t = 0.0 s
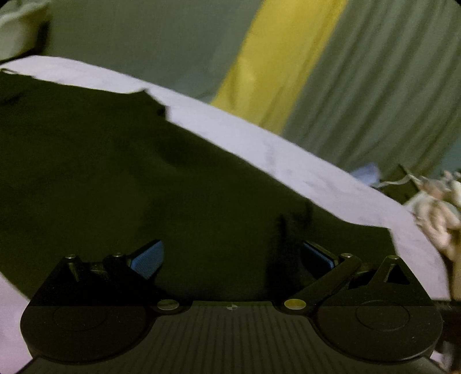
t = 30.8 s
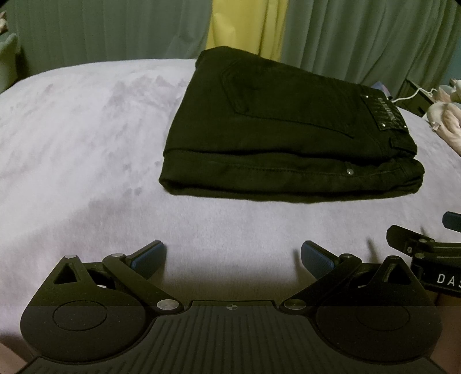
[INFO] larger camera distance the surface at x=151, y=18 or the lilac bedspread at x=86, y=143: the surface at x=151, y=18
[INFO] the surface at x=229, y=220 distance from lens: 6.7 inches
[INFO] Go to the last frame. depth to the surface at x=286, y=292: 5.5 inches
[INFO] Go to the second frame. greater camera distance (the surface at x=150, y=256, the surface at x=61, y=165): the surface at x=61, y=165
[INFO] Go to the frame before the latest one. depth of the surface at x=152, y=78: 36.1 inches
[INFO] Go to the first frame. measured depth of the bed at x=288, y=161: 15.0 inches
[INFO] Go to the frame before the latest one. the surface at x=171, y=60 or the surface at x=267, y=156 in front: the surface at x=267, y=156
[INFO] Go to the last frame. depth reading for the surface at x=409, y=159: 8.5 inches
